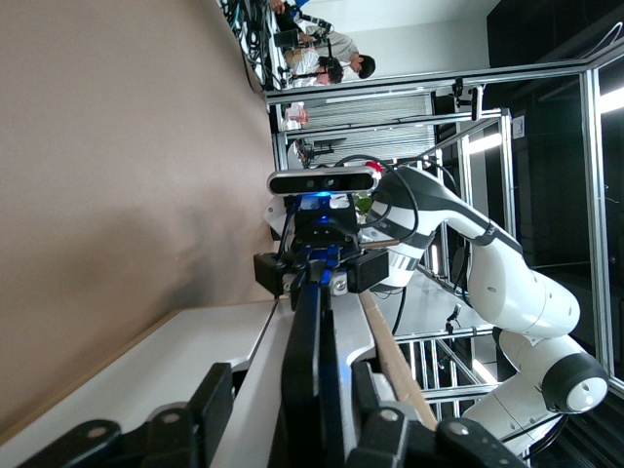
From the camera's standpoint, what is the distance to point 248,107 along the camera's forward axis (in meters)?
0.976

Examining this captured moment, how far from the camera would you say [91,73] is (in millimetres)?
290

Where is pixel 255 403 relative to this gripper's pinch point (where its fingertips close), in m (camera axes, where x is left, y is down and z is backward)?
(0.019, 0.019, -0.020)

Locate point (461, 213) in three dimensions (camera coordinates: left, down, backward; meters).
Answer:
(-0.223, -0.039, -0.575)

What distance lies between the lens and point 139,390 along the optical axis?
216 millimetres

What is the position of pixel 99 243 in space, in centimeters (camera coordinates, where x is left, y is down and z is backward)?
(16.2, 0.4, -28.2)

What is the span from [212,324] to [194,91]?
0.372 meters

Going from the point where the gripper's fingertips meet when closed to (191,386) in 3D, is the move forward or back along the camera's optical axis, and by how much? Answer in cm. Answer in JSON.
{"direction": "forward", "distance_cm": 5.1}

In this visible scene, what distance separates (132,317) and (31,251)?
11.8 centimetres

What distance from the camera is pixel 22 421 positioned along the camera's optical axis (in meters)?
0.197

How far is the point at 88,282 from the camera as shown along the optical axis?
265mm

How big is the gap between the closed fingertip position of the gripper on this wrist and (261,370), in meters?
0.060

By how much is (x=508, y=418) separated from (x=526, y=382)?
0.080 meters

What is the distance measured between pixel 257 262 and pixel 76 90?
0.655 feet

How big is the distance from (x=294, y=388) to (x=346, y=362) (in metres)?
0.081

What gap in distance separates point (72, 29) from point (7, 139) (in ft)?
0.389

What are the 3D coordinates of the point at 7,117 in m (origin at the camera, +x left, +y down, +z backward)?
(0.171, -0.067, -0.208)

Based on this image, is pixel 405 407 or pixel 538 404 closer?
pixel 405 407

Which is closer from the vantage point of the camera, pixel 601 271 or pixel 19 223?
pixel 19 223

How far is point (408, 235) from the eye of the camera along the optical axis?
545 mm

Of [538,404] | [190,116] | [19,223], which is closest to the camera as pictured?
[19,223]

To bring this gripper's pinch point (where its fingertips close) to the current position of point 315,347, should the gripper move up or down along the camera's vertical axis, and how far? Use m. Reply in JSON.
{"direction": "up", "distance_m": 0.018}

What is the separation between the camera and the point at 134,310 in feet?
1.057

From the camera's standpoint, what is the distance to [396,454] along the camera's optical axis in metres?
0.091

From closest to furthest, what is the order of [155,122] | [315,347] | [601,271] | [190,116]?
[315,347], [155,122], [190,116], [601,271]

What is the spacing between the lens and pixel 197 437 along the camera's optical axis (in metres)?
0.118
